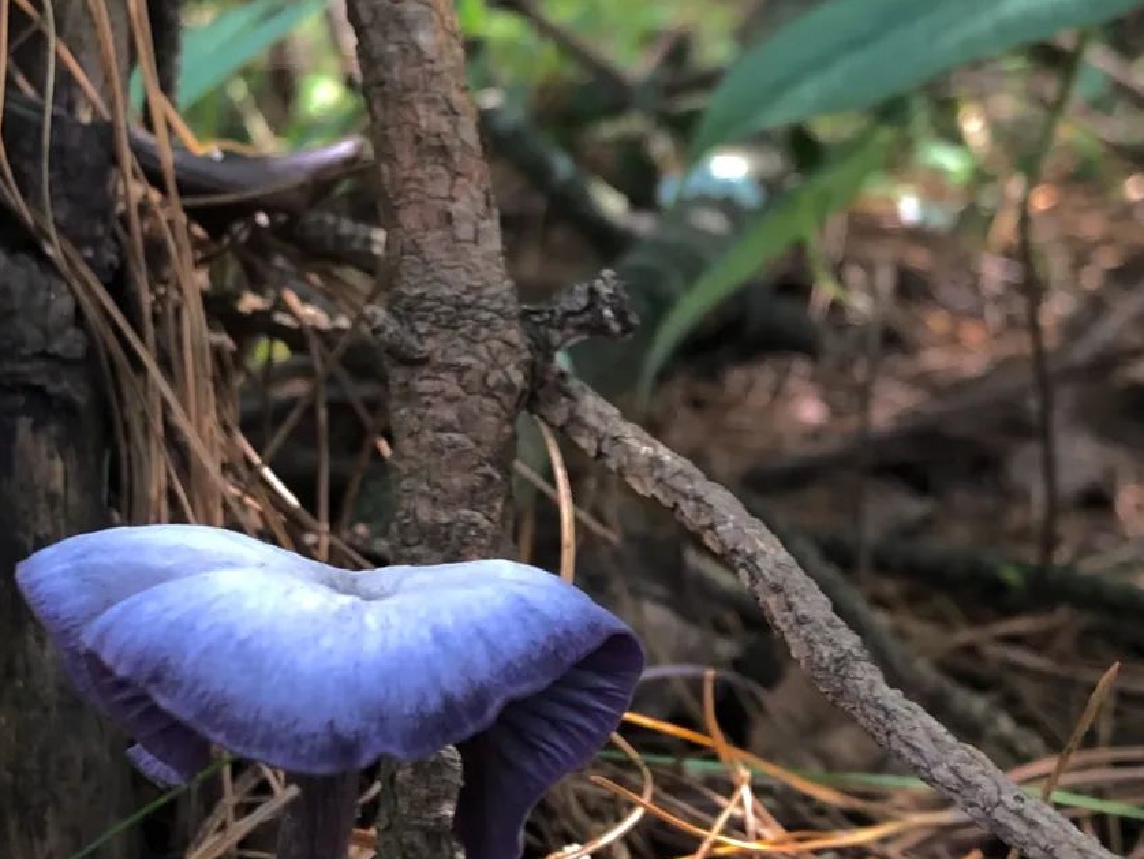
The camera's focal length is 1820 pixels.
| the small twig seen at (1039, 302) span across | 0.3 centimetres |
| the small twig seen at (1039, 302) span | 9.9 centimetres |
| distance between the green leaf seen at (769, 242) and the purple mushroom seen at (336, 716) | 18.8 centimetres |
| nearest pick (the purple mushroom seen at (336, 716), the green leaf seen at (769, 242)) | The purple mushroom |
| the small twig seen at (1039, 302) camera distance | 36.2 centimetres |
